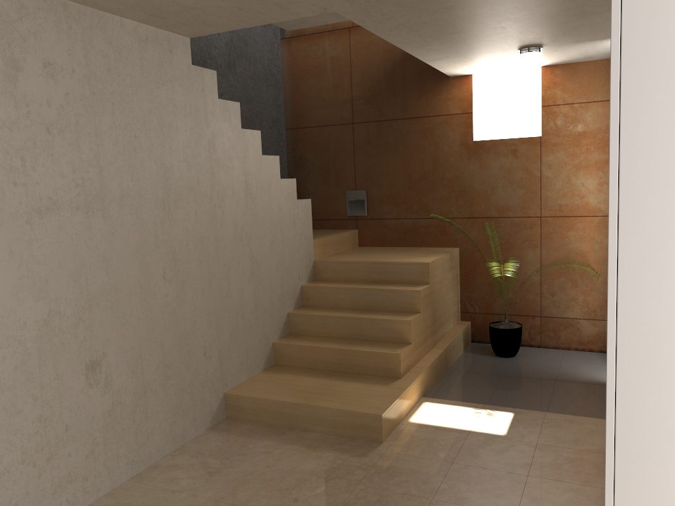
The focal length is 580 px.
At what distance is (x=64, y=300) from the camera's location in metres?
2.82

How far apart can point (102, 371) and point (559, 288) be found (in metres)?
3.93

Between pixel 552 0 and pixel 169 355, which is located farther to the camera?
pixel 169 355

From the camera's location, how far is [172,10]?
3.05 metres

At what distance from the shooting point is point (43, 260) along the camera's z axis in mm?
2712

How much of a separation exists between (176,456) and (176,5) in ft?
8.26

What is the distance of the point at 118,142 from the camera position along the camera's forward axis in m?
3.12

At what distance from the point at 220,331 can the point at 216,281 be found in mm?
344

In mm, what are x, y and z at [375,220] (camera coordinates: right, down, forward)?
(385, -332, 5939)

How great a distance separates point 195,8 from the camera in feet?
9.96

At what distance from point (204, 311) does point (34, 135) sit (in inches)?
60.6

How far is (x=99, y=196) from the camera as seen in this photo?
301cm

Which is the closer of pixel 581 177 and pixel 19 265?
pixel 19 265

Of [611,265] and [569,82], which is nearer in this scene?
[611,265]

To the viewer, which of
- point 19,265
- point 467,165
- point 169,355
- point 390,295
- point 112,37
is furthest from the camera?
point 467,165

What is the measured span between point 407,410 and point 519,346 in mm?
1687

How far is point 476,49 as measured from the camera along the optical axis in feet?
14.2

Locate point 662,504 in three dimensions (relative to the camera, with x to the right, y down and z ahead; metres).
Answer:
(0.79, 0.61, 1.42)

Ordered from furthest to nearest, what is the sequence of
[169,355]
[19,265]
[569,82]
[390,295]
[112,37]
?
[569,82]
[390,295]
[169,355]
[112,37]
[19,265]

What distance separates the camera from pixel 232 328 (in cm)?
407

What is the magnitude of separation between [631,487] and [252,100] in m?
4.96

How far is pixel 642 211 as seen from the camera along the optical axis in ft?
4.44

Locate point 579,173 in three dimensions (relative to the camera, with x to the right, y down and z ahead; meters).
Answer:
(2.10, -0.69, 5.07)
